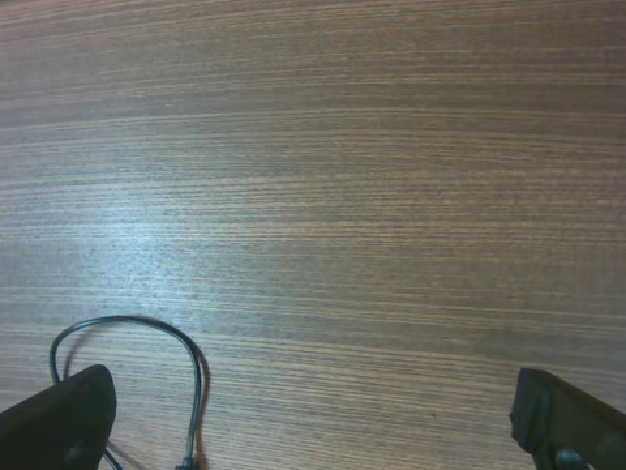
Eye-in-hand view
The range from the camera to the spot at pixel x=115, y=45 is 28.3cm.
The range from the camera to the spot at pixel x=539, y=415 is 8.5cm.
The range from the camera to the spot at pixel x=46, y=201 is 28.3cm.
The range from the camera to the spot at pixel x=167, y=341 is 25.2cm.
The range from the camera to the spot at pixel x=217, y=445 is 23.8cm.
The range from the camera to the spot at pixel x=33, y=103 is 29.4cm.
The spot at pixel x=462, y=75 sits 22.7cm from the camera.
